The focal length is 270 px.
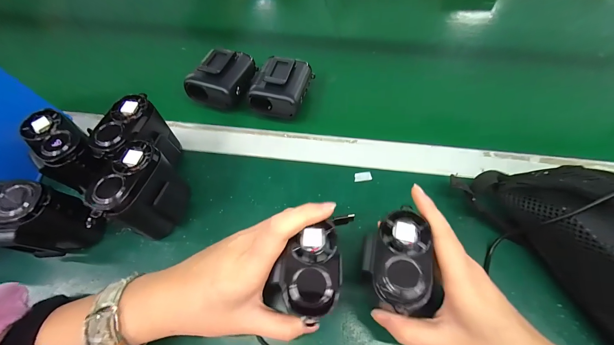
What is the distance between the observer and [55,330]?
184 millimetres

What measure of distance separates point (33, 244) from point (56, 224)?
21mm

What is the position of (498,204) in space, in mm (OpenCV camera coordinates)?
(192, 32, 270)

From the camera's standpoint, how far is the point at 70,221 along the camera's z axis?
247 millimetres

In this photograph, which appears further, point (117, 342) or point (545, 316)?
point (545, 316)

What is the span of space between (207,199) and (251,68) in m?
0.201

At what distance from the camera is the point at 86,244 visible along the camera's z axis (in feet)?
0.883

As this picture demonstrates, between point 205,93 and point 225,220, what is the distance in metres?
0.174

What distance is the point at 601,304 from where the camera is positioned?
0.749 ft

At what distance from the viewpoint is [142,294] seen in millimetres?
191

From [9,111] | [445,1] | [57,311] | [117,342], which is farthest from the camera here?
[445,1]

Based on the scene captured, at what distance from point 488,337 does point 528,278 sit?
0.123 m

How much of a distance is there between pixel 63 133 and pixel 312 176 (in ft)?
0.796

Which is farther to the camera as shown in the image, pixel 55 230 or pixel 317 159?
pixel 317 159

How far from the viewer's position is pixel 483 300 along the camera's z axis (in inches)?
7.00

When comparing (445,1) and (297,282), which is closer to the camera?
(297,282)

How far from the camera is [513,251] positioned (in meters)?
0.264

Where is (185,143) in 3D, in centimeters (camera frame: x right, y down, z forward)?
(-14.7, -3.5, 32.6)

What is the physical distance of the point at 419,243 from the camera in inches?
7.48

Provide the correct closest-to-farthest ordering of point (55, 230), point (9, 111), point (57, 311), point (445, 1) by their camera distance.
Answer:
point (57, 311)
point (55, 230)
point (9, 111)
point (445, 1)

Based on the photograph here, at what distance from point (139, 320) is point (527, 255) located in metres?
0.338

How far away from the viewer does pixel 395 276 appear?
7.07 inches

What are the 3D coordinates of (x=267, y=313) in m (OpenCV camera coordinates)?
(-0.029, 0.103, 0.198)
